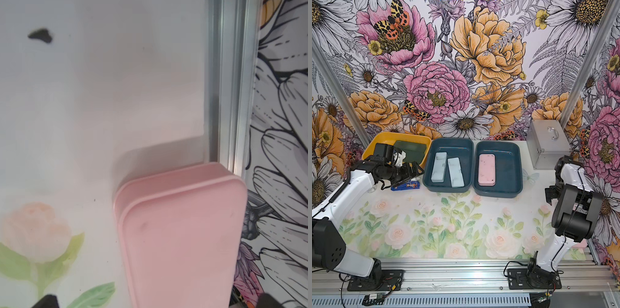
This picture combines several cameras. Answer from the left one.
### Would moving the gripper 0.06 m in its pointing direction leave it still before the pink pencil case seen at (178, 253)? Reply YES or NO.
NO.

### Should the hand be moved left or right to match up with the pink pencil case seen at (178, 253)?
Right, I think.

